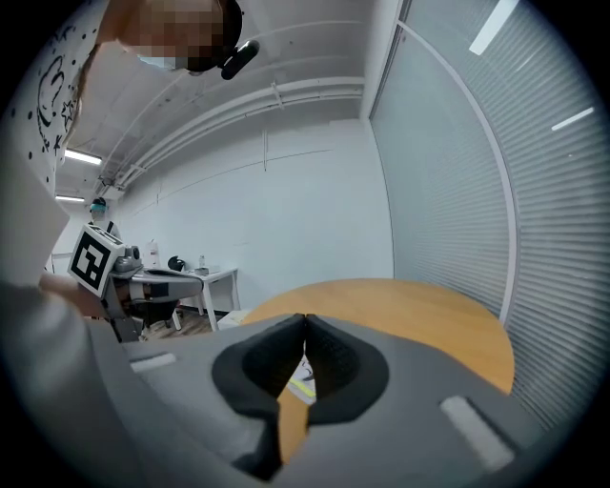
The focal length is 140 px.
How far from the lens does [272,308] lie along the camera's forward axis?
644 mm

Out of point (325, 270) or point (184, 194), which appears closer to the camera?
point (325, 270)

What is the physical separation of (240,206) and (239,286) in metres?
1.140

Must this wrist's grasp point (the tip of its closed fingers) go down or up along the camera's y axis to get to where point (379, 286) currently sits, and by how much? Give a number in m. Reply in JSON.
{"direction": "down", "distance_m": 0.207}

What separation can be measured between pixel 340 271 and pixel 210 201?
7.149ft

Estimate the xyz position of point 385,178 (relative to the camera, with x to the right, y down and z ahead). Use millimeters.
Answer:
(846, -681, 1332)

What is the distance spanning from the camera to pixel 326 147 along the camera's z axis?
1.714 m

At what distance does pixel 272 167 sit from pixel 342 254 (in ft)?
4.890

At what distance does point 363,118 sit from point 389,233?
158.8 centimetres

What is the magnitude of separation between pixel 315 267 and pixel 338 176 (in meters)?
1.173

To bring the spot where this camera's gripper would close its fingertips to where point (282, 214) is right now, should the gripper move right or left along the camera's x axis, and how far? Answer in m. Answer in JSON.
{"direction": "left", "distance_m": 0.287}

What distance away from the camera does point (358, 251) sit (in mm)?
1656

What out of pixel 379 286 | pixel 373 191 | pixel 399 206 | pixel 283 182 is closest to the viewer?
pixel 379 286

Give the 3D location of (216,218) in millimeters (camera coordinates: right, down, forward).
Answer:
(-1336, -364, 1947)

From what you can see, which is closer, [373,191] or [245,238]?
[373,191]

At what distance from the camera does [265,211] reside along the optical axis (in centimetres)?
183.2

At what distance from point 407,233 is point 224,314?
2.590 meters

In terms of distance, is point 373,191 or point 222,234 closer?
point 373,191

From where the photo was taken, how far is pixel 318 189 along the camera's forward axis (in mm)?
1730

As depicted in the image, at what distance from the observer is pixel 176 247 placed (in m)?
2.089

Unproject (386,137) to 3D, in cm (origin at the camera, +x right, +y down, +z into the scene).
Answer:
(79.8, -103.9, 111.8)

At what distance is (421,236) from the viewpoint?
87.0cm

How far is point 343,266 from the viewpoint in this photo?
1.691m

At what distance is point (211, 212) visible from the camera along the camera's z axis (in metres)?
1.961

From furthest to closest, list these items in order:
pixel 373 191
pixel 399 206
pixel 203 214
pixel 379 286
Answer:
pixel 203 214
pixel 373 191
pixel 399 206
pixel 379 286

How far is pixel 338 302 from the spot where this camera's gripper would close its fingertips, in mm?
617

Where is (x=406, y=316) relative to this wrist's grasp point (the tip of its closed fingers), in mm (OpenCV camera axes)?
(381, 221, 326)
